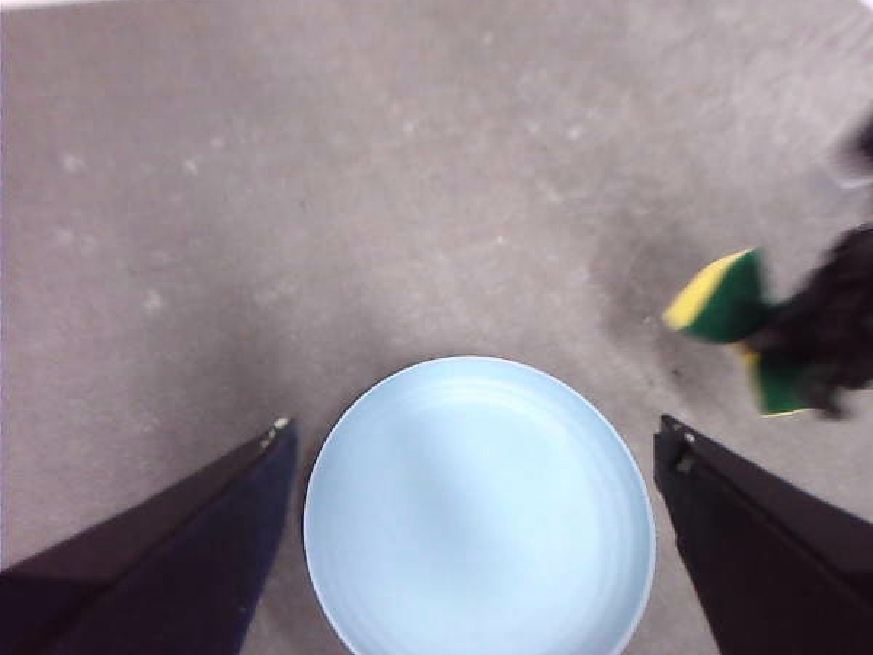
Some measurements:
Query: The distance from the gripper fingertips to the plate located at (480, 517) is what in metres?
Result: 0.281
